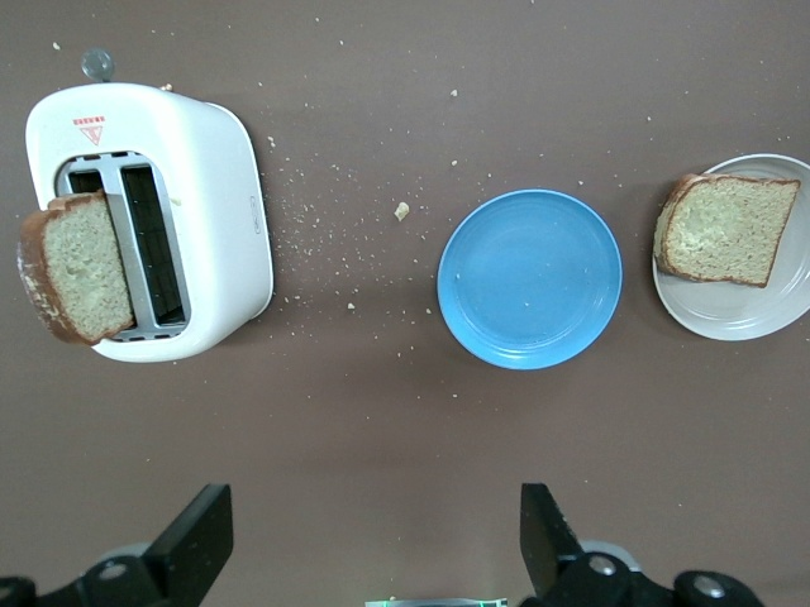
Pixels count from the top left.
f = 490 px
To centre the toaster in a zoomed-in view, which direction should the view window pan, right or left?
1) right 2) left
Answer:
2
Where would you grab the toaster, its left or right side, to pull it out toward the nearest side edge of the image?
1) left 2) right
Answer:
1
